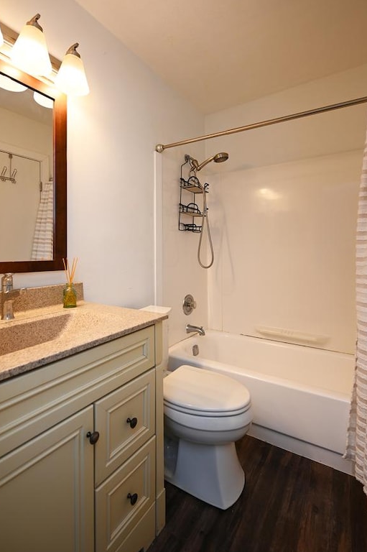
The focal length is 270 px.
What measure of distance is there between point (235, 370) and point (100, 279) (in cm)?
100

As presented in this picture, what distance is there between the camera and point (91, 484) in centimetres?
87

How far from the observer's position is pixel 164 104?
1912mm

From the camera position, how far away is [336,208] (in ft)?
6.54

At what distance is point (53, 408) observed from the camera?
0.74 metres

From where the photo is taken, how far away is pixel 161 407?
1.17 m

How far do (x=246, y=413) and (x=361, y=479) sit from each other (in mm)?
589

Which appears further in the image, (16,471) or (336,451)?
(336,451)

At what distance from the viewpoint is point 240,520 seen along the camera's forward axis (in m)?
1.30

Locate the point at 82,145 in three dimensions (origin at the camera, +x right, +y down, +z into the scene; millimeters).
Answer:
(-530, -684, 1331)

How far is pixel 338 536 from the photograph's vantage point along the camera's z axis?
1.25 m

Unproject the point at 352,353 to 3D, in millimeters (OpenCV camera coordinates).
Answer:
(1171, 528, 2001)

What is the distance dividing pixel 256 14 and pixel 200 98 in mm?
849

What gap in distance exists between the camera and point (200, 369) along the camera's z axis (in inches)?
64.8

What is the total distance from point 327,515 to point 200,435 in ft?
2.14

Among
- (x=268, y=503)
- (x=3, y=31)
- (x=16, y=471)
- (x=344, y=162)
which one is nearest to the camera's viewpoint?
(x=16, y=471)

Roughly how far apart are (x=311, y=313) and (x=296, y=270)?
1.12 ft

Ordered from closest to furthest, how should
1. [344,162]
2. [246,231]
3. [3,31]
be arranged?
1. [3,31]
2. [344,162]
3. [246,231]

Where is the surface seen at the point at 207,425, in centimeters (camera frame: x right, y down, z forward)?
(10, 66, 128)

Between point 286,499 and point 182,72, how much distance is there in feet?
8.47

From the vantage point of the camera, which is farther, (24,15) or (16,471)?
(24,15)

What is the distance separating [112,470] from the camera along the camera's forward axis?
0.95 meters

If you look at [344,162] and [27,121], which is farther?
[344,162]
